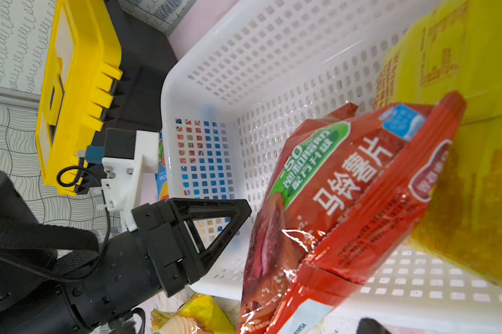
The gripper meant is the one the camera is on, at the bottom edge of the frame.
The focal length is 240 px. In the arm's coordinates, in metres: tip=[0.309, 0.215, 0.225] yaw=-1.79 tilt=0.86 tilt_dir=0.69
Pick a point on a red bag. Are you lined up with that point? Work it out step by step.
Red bag: pixel (358, 169)
Spot straight below the gripper: (285, 309)
Offset right in the image ≈ 0.030 m
Offset up in the image ≈ 0.062 m
Image right, in the arm's axes = (cos(yaw), sin(yaw)) = (cos(-1.79), sin(-1.79)) = (-0.217, -0.976)
Image up, in the arm's axes = (-sin(yaw), cos(yaw)) = (0.976, -0.217)
Move = offset right × image right + offset up × image up = 0.030 × (-0.217, -0.976) + 0.062 × (0.976, -0.217) = (0.054, -0.043) m
New position = tip + move = (0.309, 0.215) + (0.054, -0.043) = (0.363, 0.172) m
Length of the move = √(0.054² + (-0.043)²) = 0.069 m
Lined up (within 0.02 m)? 0.069 ≥ 0.02, so no
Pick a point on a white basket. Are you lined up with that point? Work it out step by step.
White basket: pixel (289, 58)
Spot straight below the gripper: (285, 309)
Offset right in the image ≈ -0.083 m
Offset up in the image ≈ 0.201 m
Image right, in the arm's axes = (cos(yaw), sin(yaw)) = (cos(-1.79), sin(-1.79)) = (-0.217, -0.976)
Image up, in the arm's axes = (-sin(yaw), cos(yaw)) = (0.976, -0.217)
Move = offset right × image right + offset up × image up = -0.083 × (-0.217, -0.976) + 0.201 × (0.976, -0.217) = (0.214, 0.037) m
New position = tip + move = (0.309, 0.215) + (0.214, 0.037) = (0.523, 0.252) m
Length of the move = √(0.214² + 0.037²) = 0.217 m
Lined up (within 0.02 m)? 0.217 ≥ 0.02, so no
